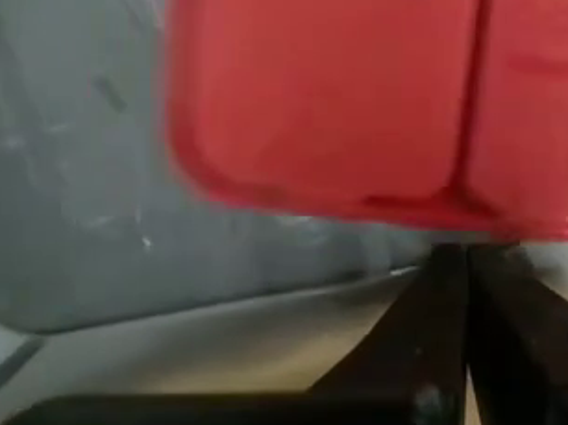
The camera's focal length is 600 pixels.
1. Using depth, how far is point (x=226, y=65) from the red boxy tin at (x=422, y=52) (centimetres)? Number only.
2.4
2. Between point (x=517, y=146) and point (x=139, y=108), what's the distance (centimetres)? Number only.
12.2
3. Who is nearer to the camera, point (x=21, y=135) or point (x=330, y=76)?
point (x=330, y=76)
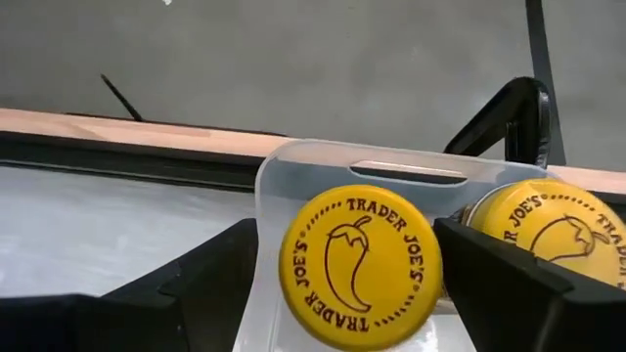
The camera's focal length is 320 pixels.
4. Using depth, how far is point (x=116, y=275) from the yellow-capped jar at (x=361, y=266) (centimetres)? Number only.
18.1
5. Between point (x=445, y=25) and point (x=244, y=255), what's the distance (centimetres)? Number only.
156.4
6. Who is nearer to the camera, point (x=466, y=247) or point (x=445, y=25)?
point (x=466, y=247)
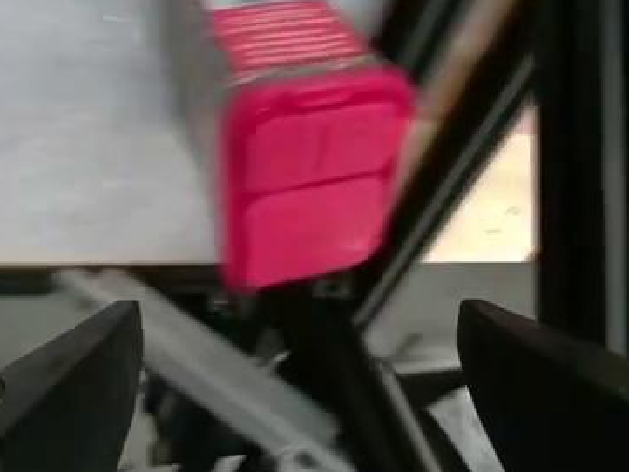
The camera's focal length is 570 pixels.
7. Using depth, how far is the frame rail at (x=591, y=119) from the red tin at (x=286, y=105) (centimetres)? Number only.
8.5
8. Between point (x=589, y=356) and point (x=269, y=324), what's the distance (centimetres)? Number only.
20.2
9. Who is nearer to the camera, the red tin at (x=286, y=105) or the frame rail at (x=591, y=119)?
red tin
